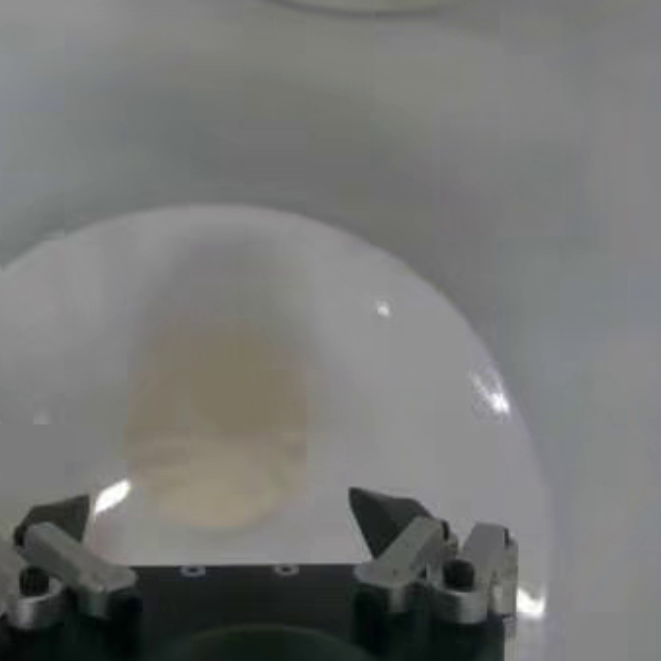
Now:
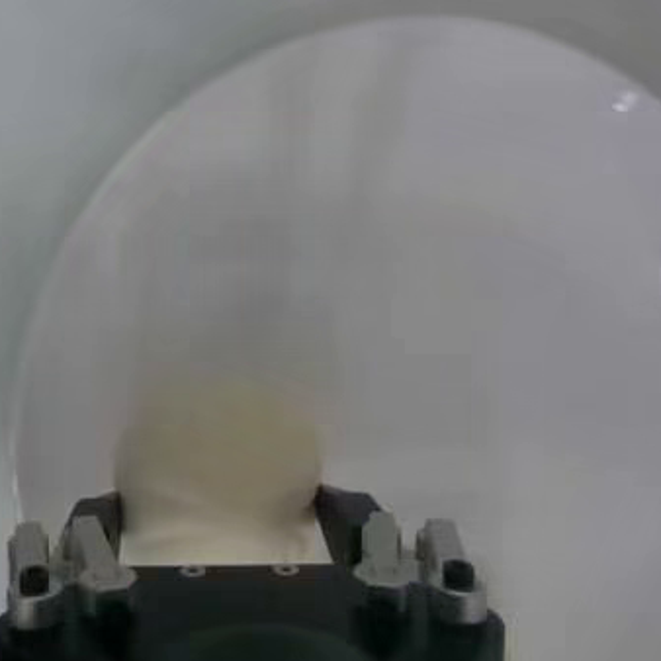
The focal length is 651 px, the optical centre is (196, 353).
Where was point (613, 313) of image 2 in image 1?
[403, 453]
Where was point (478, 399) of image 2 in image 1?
[283, 534]
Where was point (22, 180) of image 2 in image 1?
out of view
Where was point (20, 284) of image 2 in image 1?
out of view
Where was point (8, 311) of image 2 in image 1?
out of view
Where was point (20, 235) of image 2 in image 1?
out of view
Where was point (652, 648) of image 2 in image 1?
out of view
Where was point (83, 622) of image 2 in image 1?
on the gripper
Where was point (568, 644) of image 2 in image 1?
out of view
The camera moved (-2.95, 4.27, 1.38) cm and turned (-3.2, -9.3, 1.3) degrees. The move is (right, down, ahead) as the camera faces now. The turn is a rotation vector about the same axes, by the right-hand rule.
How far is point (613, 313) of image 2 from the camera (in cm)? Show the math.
In image 1: (403, 453)
Lens distortion: small
Corrected for the turn = (403, 453) rotated by (3.2, 9.3, -1.3) degrees = (527, 415)
Shift in y = 415 - 313 = 102 px
Pixels from centre = 415 - 353 = 62 px
Depth = (focal length * move down - pixels from centre * move ahead) / shift = (651 * 4.27 - 62 * 1.38) / 102 = (2779.77 - 85.56) / 102 = 2694.21 / 102 = 26.4 cm
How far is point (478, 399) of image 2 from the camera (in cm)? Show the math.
In image 1: (283, 534)
Lens distortion: small
Corrected for the turn = (283, 534) rotated by (3.2, 9.3, -1.3) degrees = (396, 498)
Shift in y = 498 - 399 = 99 px
Pixels from centre = 498 - 353 = 145 px
Depth = (focal length * move down - pixels from centre * move ahead) / shift = (651 * 4.27 - 145 * 1.38) / 99 = (2779.77 - 200.1) / 99 = 2579.67 / 99 = 26.1 cm
